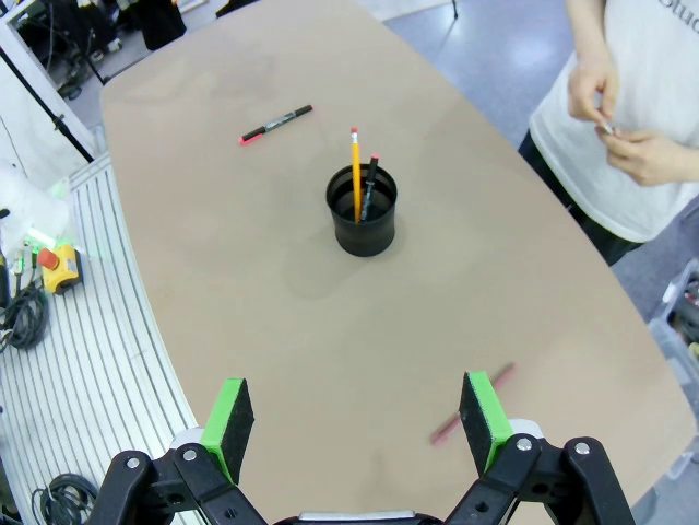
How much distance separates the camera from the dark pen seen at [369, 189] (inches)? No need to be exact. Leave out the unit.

19

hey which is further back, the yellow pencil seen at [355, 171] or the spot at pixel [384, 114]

spot at pixel [384, 114]

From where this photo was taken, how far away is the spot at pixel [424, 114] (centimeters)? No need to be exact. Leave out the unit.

61

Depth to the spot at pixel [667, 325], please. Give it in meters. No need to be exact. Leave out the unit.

1.14

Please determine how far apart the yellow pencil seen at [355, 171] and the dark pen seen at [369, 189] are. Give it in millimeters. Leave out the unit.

32

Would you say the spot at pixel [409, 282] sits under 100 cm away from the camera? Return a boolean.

True

